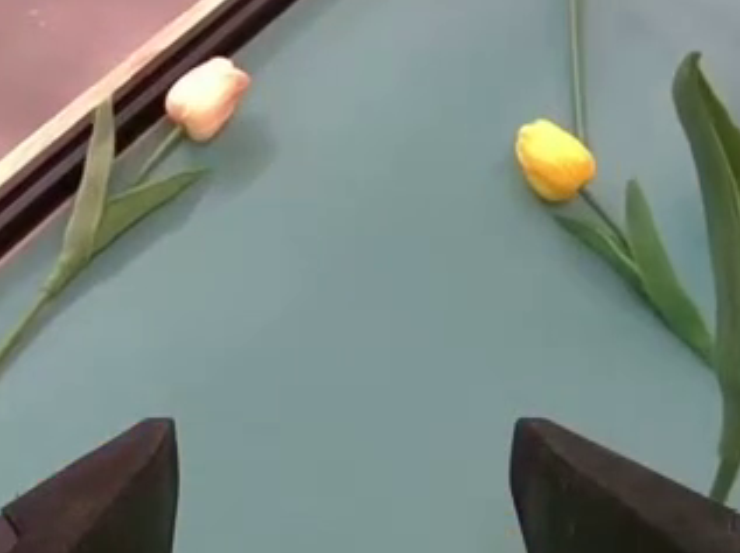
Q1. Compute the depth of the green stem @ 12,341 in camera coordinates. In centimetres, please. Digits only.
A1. 36.7

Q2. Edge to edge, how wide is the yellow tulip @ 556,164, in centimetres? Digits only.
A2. 3.2

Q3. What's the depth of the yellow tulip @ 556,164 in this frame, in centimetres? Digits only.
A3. 40.2

